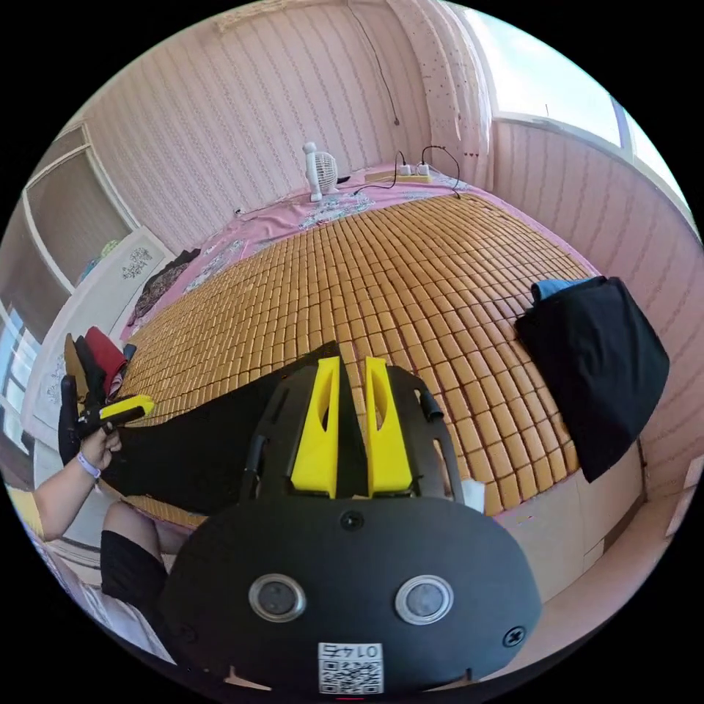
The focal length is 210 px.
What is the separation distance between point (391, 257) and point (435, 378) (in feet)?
1.08

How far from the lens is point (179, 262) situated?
44.89 inches

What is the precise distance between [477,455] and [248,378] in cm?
38.8

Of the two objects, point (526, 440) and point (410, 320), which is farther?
point (410, 320)

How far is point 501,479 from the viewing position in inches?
7.20

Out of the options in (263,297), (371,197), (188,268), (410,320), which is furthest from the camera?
(188,268)

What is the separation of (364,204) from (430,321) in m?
0.72

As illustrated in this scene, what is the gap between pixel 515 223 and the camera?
0.45 metres

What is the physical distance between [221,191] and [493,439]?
2.30 m

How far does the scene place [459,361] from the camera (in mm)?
278

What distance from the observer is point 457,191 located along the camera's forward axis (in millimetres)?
638

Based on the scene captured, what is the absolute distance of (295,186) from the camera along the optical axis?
139.0cm

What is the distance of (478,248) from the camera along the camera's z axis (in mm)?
407

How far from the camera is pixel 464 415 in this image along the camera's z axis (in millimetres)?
238

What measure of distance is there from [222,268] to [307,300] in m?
0.67

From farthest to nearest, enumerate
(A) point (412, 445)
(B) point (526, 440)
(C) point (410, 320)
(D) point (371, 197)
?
1. (D) point (371, 197)
2. (C) point (410, 320)
3. (B) point (526, 440)
4. (A) point (412, 445)

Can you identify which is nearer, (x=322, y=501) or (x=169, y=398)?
(x=322, y=501)

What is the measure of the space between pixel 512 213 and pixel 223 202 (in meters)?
2.13

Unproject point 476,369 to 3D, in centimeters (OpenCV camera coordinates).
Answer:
(17.4, 1.6, 26.3)

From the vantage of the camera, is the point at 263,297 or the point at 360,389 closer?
the point at 360,389

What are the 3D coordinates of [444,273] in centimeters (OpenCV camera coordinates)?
(18.8, -17.5, 38.4)

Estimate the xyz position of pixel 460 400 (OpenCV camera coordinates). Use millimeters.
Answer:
(142, 56, 249)

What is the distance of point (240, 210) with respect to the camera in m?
1.44
